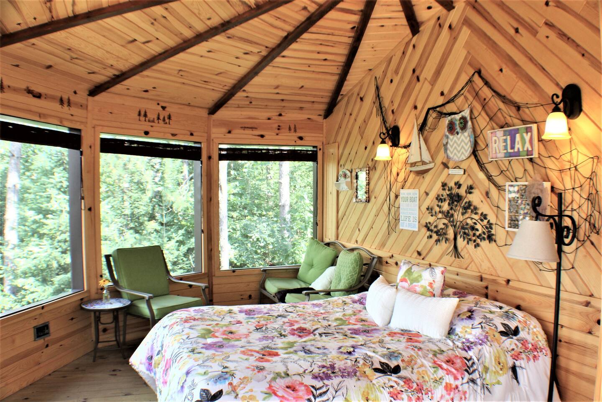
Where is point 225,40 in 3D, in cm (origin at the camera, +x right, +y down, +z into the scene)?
(-69, -145, 355)

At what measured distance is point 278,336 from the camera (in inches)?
98.7

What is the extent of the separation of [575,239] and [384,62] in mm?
2561

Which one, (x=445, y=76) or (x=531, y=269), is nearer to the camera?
(x=531, y=269)

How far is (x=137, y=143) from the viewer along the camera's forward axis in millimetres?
4410

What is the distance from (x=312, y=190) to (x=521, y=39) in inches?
124

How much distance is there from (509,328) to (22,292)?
3767 millimetres

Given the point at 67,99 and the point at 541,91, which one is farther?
the point at 67,99

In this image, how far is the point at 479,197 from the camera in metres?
2.90

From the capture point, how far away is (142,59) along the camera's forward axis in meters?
3.66

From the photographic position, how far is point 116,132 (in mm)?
4195

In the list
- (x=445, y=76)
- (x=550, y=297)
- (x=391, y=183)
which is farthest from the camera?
(x=391, y=183)

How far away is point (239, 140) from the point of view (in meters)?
4.98

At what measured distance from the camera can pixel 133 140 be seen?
438 centimetres

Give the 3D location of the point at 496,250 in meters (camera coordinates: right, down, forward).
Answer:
(1.40, 0.35, 2.79)

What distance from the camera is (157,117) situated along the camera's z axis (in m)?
4.52

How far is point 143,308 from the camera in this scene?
3811 millimetres

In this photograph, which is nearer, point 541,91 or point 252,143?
point 541,91

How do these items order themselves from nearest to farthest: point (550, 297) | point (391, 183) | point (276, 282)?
point (550, 297) → point (391, 183) → point (276, 282)

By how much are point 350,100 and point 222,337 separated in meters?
3.27

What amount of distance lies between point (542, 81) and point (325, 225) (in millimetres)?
3195

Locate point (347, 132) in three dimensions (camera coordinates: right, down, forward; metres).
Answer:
(0.57, -0.84, 4.78)

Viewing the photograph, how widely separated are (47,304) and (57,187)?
107cm
